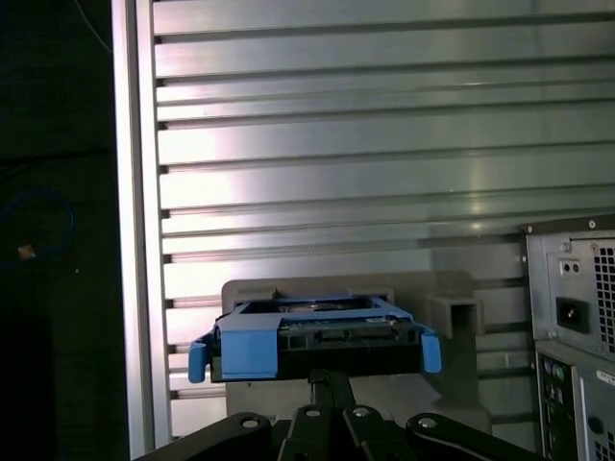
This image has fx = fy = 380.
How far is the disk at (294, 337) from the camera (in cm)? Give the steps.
Actual size ≈ 11.5 cm
Endpoints: (192, 342), (436, 331)
Size in pixels = √((436 − 192)² + (342 − 331)²) = 244 px
Depth = focal length × actual size / size in pixels = 380 × 11.5 / 244 = 17.9 cm
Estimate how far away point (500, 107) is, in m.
0.342
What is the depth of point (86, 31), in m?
1.159
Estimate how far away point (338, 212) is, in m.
0.338
